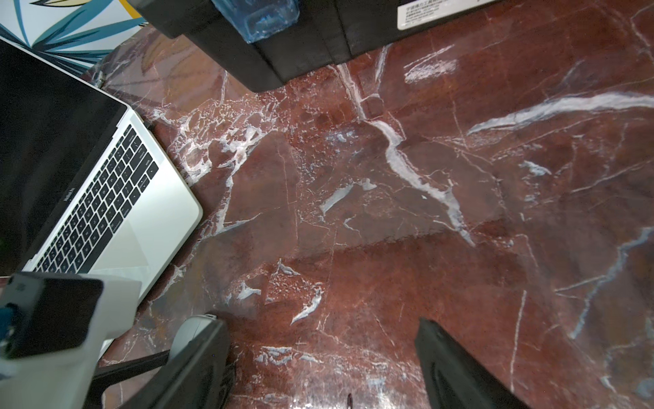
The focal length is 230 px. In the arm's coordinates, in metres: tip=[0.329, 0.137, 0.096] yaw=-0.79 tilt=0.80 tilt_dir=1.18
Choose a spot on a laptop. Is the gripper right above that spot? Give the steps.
Laptop: pixel (100, 210)
Where the gripper would land: (364, 303)
Offset right in the picture ≈ -0.341 m
Offset up in the picture ≈ 0.088 m
Picture right, in the arm's axes = (cos(yaw), sin(yaw)) = (cos(-0.79), sin(-0.79)) = (0.704, -0.710)
Picture up, in the arm's axes = (-sin(yaw), cos(yaw)) = (0.710, 0.704)
Move = offset right × picture right + offset up × picture up = -0.341 × (0.704, -0.710) + 0.088 × (0.710, 0.704) = (-0.178, 0.304) m
Goal = tip + move = (0.329, 0.137) + (-0.178, 0.304) = (0.151, 0.441) m
Length of the move = √((-0.178)² + 0.304²) = 0.352 m
Lined up (within 0.02 m)? 0.352 ≥ 0.02, so no
